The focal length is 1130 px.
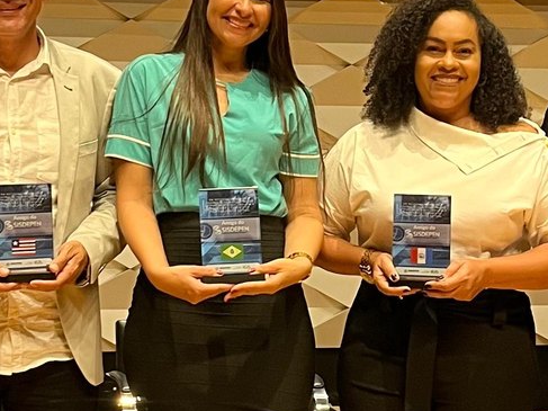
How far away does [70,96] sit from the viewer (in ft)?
7.83

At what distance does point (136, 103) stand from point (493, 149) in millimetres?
768

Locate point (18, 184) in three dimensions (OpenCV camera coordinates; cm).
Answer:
(-49, -4, 217)

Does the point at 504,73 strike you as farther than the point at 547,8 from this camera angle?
No

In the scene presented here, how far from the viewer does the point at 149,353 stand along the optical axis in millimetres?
2335

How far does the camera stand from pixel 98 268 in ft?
7.55

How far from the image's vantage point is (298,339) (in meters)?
2.36

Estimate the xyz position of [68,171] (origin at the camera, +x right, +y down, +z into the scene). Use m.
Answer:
(-0.43, -0.07, 2.35)

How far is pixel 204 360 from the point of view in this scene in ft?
7.55

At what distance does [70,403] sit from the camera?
2.32 m

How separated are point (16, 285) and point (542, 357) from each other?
3.23 meters

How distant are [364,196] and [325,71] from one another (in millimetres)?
2304

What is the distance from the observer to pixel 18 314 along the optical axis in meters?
2.29

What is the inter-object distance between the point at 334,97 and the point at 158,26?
2.57ft

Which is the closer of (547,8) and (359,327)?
(359,327)

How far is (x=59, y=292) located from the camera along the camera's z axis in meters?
2.32

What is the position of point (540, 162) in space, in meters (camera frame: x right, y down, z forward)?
(0.58, -0.09, 2.46)

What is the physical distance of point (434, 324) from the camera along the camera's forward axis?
2.35 m

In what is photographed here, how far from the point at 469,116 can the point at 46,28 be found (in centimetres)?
242

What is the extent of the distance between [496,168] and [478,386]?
46 centimetres
